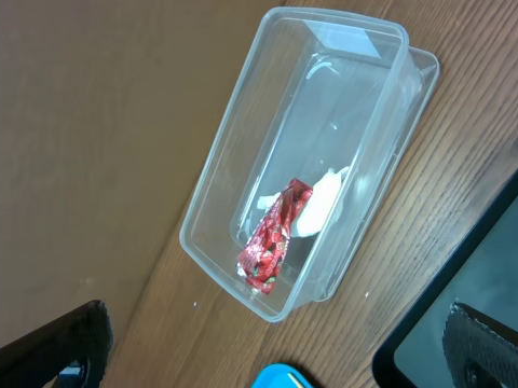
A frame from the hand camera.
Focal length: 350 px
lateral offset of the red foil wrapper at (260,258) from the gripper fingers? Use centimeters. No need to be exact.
2 centimeters to the left, approximately.
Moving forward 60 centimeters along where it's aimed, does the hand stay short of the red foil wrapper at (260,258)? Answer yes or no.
No
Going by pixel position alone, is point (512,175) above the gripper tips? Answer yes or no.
Yes.
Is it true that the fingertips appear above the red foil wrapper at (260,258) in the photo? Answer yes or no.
No.
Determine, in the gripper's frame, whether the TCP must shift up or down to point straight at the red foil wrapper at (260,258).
It's down.
